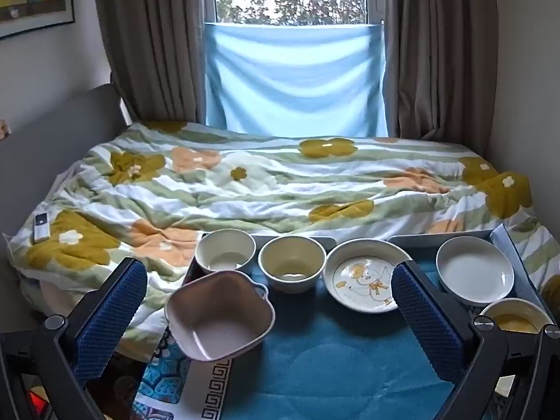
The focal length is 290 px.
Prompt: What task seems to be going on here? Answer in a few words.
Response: Handling or arranging dishes

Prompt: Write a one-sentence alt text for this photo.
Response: Two dark gripper fingers reach over a blue surface holding several dishes, in a room with curtains and a window.

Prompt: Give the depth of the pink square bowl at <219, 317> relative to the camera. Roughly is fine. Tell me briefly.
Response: Looks like 438 mm.

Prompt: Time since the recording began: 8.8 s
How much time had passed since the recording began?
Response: 8.8 seconds had passed since the recording began.

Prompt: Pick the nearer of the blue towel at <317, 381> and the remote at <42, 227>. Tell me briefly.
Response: the blue towel

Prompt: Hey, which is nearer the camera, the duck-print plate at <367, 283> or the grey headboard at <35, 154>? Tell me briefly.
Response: Going with the duck-print plate.

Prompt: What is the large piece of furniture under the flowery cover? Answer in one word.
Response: Bed

